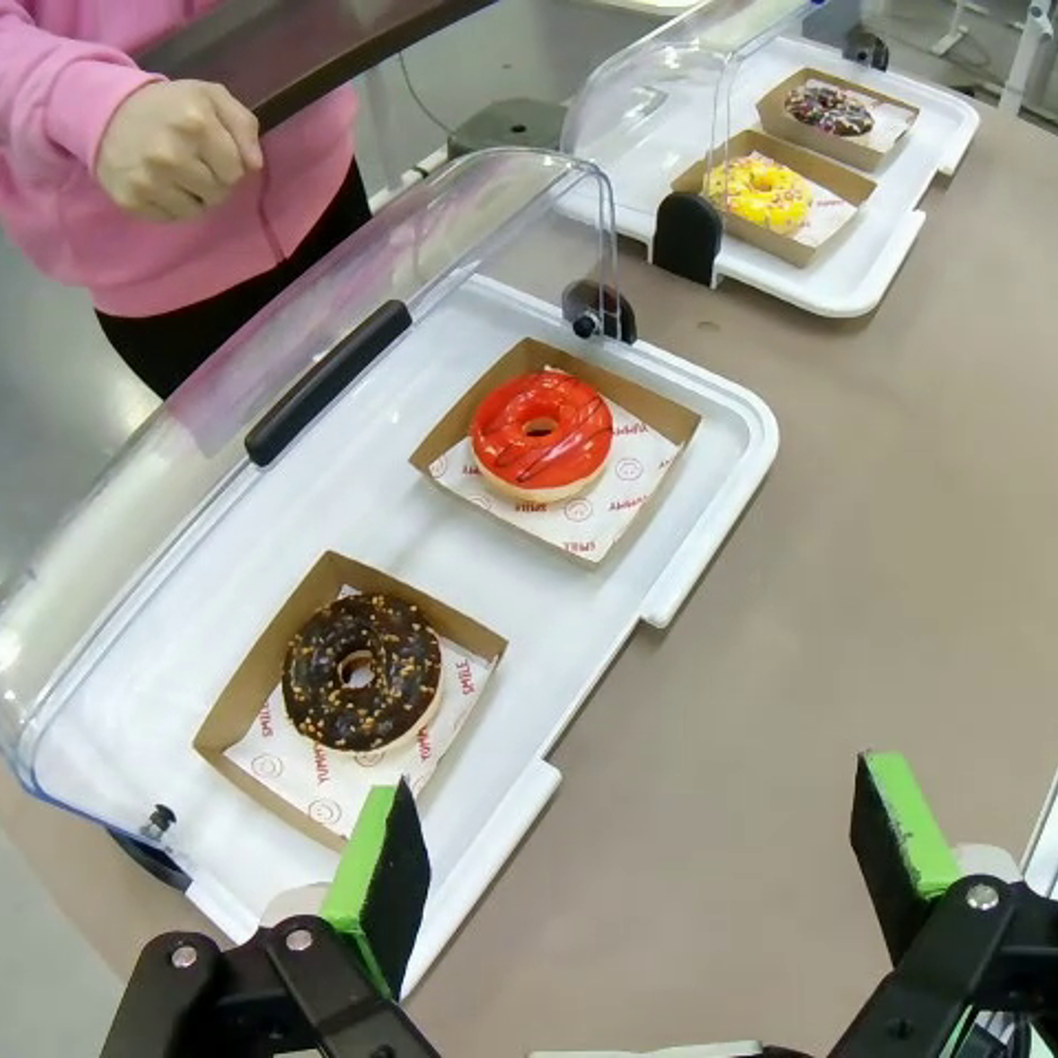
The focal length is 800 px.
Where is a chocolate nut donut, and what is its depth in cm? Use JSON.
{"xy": [364, 660], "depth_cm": 42.0}
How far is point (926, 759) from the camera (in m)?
0.429
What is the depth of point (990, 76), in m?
2.544
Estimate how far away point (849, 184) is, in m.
0.661
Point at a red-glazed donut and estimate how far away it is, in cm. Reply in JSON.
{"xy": [541, 430], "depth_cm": 50.3}
